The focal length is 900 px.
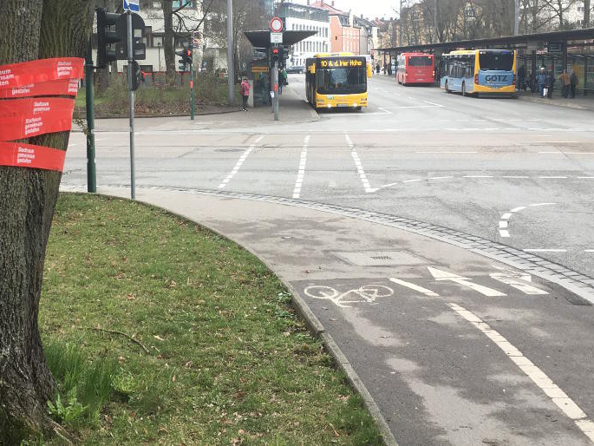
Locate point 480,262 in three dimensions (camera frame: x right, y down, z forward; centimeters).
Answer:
(215, 46, 1066)

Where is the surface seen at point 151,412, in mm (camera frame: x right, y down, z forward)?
(-859, 1118, 5269)

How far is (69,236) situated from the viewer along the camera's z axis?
36.3ft

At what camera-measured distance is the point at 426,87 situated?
74465mm

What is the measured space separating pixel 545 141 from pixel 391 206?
40.9ft

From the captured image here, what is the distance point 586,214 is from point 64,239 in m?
7.94

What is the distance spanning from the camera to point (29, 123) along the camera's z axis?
4.51 m

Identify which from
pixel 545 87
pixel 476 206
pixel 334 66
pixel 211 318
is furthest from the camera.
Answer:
pixel 545 87

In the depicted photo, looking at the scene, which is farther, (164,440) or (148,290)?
(148,290)

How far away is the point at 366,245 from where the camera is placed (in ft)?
38.1

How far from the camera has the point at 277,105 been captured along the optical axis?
3729cm

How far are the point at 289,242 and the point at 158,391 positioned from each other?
6.24 meters

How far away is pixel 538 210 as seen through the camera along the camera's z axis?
14513 mm

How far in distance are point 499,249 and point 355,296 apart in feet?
10.9

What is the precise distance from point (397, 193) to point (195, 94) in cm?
2968

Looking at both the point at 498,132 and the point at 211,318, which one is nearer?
the point at 211,318

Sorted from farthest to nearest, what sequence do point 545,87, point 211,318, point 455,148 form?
point 545,87 → point 455,148 → point 211,318

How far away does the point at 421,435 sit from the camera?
5406 mm

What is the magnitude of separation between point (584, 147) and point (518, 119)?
41.1 ft

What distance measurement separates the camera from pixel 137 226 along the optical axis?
39.6ft

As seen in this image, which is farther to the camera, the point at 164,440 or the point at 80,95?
the point at 80,95

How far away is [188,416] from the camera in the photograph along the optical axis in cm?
528

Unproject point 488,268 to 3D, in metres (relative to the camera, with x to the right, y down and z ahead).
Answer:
(2.17, 0.52, 10.36)
